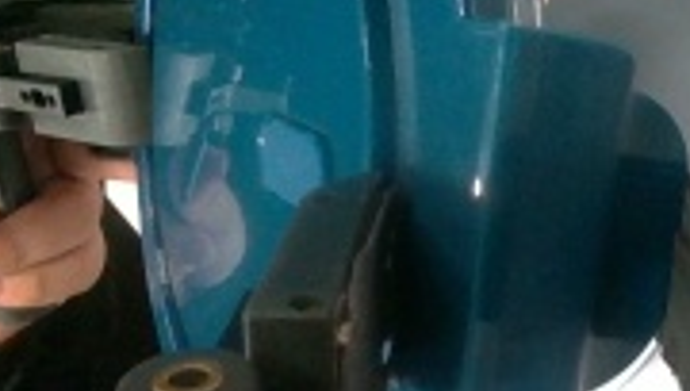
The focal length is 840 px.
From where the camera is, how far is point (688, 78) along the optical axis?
13.4 centimetres

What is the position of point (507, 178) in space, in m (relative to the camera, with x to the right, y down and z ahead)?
(0.014, -0.002, 0.072)

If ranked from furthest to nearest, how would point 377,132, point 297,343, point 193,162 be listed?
point 193,162 > point 377,132 > point 297,343

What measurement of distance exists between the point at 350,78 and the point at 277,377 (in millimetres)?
40

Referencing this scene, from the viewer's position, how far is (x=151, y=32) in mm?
208

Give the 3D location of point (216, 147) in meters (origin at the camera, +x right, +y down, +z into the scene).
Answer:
(-0.025, -0.010, 0.174)

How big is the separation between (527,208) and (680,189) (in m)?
0.025

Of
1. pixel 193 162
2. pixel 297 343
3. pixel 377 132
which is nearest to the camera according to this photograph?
pixel 297 343

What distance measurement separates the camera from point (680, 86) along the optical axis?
13.5 centimetres

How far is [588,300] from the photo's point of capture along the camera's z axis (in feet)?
0.258

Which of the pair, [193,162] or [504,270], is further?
[193,162]

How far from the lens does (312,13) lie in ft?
0.348

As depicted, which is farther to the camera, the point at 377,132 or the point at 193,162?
the point at 193,162

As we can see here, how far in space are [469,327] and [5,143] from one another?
0.230 metres

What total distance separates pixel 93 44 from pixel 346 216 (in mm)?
148

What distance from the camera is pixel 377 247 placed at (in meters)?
0.081

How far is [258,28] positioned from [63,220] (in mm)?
180

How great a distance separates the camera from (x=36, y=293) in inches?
11.78

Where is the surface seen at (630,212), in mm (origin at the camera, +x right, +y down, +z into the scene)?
(31, 2, 87)

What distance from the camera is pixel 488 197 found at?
2.88 inches

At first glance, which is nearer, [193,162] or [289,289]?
[289,289]

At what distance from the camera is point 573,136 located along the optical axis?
73mm
